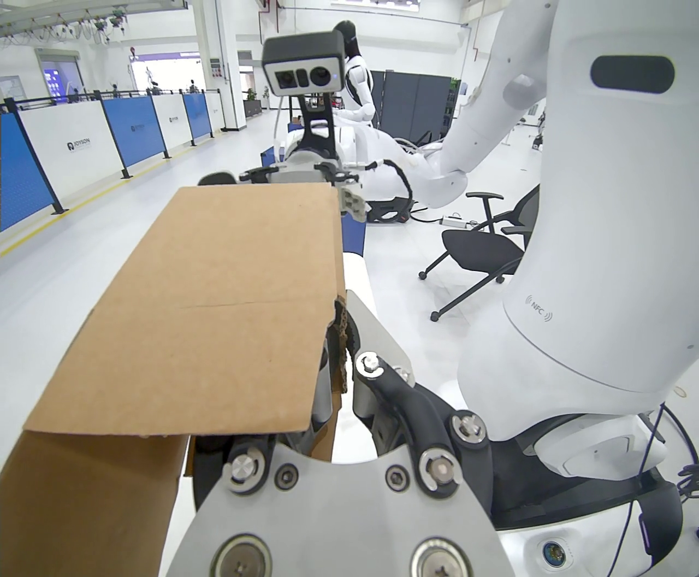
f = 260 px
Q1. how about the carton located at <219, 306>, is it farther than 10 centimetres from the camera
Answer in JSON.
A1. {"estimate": false}

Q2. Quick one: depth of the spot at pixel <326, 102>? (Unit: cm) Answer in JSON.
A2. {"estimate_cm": 25.2}

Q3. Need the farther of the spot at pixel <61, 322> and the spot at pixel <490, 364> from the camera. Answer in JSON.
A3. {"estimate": "spot at pixel <61, 322>"}

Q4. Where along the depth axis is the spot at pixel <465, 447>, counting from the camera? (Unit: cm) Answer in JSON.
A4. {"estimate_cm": 6.8}

